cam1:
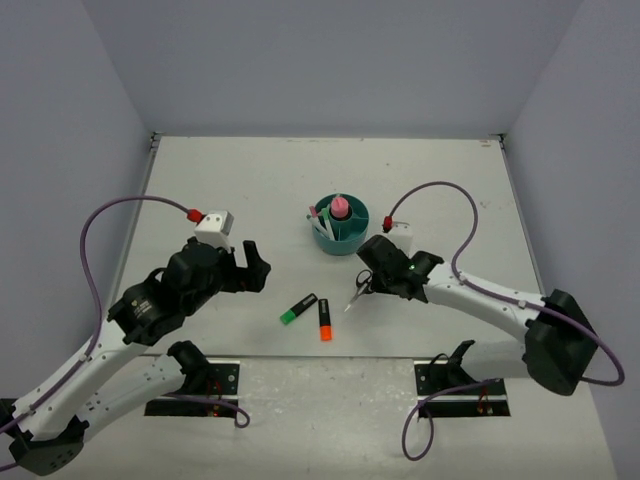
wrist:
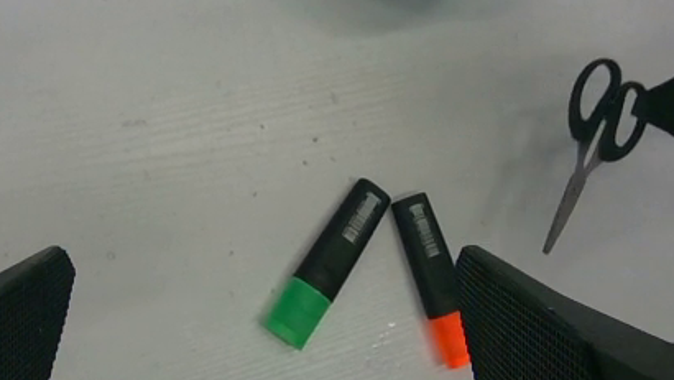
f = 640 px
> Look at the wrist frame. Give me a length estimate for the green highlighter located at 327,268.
Roughly 0.104 m.
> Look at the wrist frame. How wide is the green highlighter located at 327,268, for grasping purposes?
Roughly 0.026 m.
